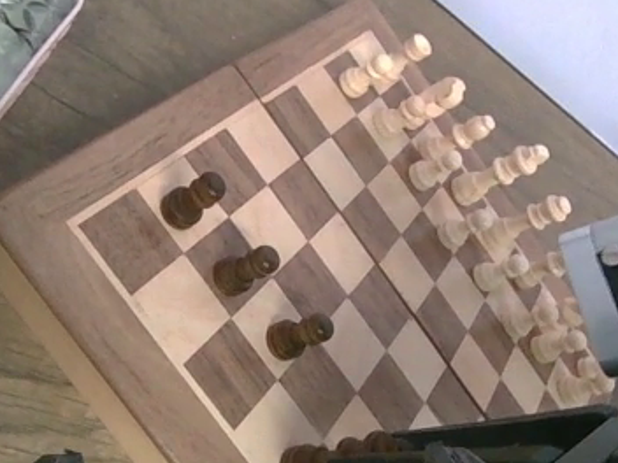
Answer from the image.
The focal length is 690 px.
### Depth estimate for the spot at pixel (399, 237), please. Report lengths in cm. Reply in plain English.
In this image, the depth of the spot at pixel (399, 237) is roughly 35.2 cm.

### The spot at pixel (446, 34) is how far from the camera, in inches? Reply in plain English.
Along the camera's viewing axis, the spot at pixel (446, 34) is 20.8 in out.

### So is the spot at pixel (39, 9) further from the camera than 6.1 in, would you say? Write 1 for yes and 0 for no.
1

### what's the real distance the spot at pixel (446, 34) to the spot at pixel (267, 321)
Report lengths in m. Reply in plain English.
The estimated distance from the spot at pixel (267, 321) to the spot at pixel (446, 34) is 0.335 m.

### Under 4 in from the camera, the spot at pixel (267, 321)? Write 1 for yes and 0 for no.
0

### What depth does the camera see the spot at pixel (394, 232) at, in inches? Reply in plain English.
In this image, the depth of the spot at pixel (394, 232) is roughly 13.8 in.

